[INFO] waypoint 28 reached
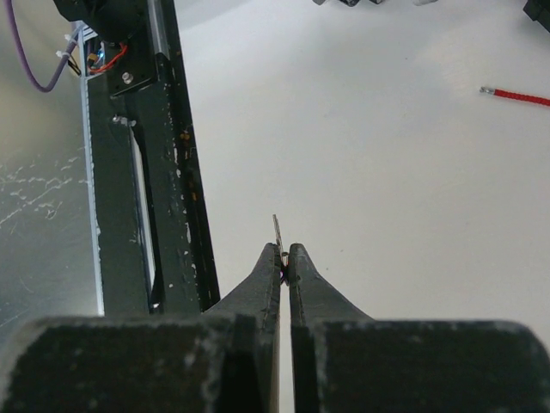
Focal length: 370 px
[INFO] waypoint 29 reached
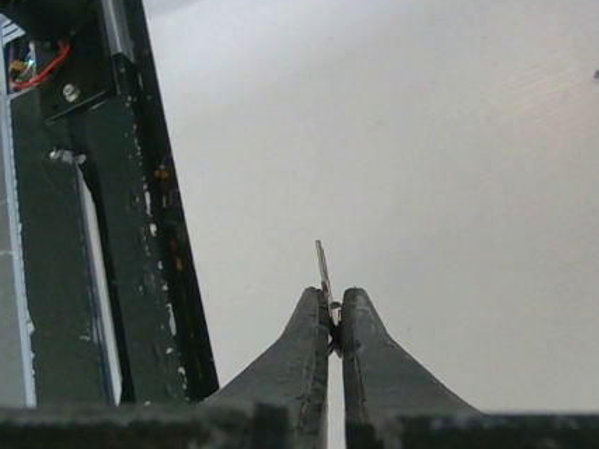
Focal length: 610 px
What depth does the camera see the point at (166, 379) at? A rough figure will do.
Roughly 42 cm.
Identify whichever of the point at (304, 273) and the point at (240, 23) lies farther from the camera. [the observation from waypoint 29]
The more distant is the point at (240, 23).
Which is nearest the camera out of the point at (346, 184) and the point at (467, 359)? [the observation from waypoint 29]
The closer one is the point at (467, 359).
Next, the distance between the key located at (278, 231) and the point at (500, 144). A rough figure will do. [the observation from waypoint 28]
About 23 cm, straight-line.
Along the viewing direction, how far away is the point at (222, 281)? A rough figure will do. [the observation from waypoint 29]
It's roughly 44 cm from the lens.
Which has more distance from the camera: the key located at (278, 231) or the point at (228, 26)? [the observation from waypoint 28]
The point at (228, 26) is more distant.
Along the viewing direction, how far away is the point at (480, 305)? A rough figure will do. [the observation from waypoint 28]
Close to 31 cm.
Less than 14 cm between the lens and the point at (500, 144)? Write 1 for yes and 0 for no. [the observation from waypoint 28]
0
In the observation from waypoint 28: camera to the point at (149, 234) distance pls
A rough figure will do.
It's about 43 cm away.
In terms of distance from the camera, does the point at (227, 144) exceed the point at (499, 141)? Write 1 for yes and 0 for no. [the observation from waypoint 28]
1
